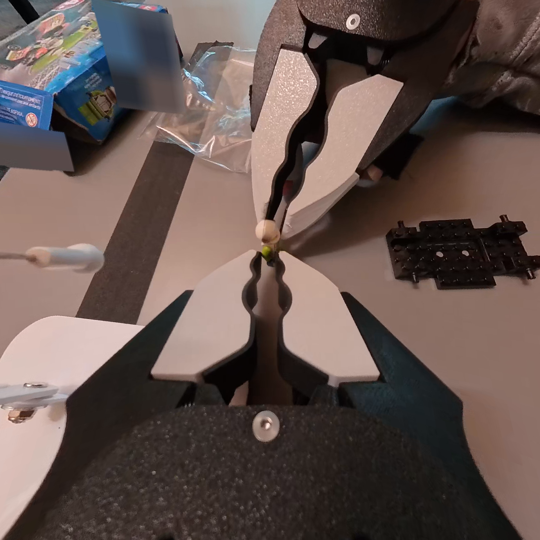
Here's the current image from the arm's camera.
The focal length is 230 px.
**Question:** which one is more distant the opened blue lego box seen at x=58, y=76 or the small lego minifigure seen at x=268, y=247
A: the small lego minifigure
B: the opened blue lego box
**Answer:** B: the opened blue lego box

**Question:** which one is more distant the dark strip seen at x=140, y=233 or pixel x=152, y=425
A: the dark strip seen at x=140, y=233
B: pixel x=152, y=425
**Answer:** A: the dark strip seen at x=140, y=233

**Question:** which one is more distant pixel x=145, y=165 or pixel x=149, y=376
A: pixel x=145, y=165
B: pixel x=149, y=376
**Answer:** A: pixel x=145, y=165

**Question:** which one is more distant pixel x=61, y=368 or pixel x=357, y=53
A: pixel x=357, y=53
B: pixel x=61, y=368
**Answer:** B: pixel x=61, y=368

